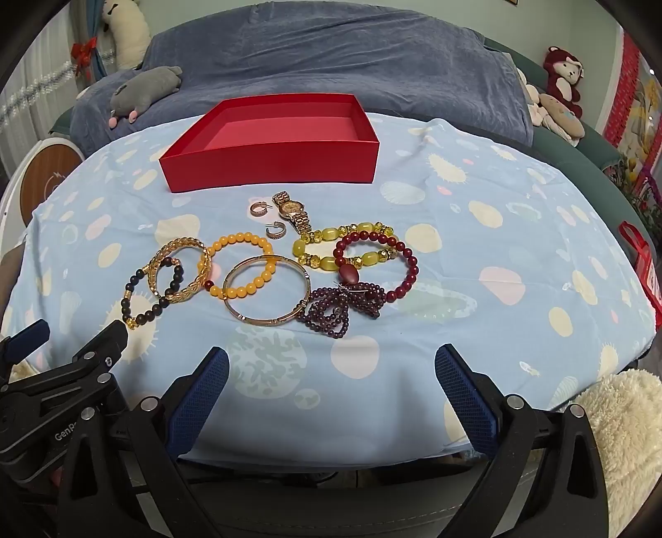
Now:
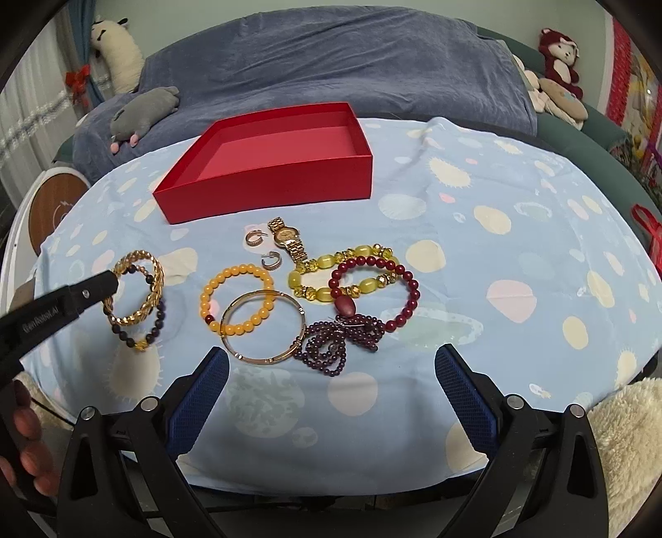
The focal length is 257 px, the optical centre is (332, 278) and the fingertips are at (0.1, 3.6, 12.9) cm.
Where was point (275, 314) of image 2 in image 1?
[278, 278]
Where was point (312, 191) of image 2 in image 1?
[317, 171]
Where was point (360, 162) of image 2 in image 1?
[367, 147]
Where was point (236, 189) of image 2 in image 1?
[245, 161]
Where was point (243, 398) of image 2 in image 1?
[244, 358]
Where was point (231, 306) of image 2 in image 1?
[234, 270]
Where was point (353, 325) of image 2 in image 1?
[357, 291]
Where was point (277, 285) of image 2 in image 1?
[280, 253]
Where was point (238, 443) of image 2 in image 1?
[237, 405]
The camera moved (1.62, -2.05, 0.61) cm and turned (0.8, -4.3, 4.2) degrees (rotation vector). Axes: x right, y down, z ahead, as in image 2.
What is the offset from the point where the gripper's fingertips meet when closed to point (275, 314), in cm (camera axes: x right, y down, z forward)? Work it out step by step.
Same point in image 1: (278, 278)
Lens distortion: small
Corrected for the turn = (278, 278) rotated by (-0.8, 4.3, -4.2) degrees = (298, 285)
Parallax in y = 285 − 314 = -29 px
Pixels from centre = 285 − 278 = 7 px
Depth = (focal length × move down − pixels from centre × move ahead) ÷ parallax = (257 × (-2.05) − 7 × 0.61) ÷ (-29) = (-526.85 − 4.27) ÷ (-29) = -531.12 ÷ (-29) = 18.3 cm
Right of the camera = (x − centre x) × depth ÷ focal length = (275 − 332) × 18.3 ÷ 257 = -4.1 cm
Down from the camera = (y − centre y) × depth ÷ focal length = (314 − 278) × 18.3 ÷ 257 = 2.6 cm
Offset = (right, down, depth) − fingertips = (-4.1, 2.6, 18.3) − (0.1, 3.6, 12.9) = (-4.2, -1.0, 5.4) cm
Between the fingers? no
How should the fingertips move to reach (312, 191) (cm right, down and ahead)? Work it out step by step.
Same point in image 1: (317, 171)
Lens distortion: small
Corrected for the turn = (317, 171) rotated by (-0.8, 4.3, -4.2) degrees = (329, 176)
Parallax in x = 329 − 312 = 17 px
Pixels from centre = 329 − 332 = -3 px
Depth = (focal length × move right − pixels from centre × move ahead) ÷ parallax = (257 × 1.62 − (-3) × 0.61) ÷ 17 = (416.34 − (-1.83)) ÷ 17 = 418.17 ÷ 17 = 24.6 cm
Right of the camera ≈ -2.0 cm
Down from the camera ≈ -8.7 cm
Offset = (right, down, depth) − fingertips = (-2.0, -8.7, 24.6) − (0.1, 3.6, 12.9) = (-2.1, -12.3, 11.7) cm
Between the fingers? no
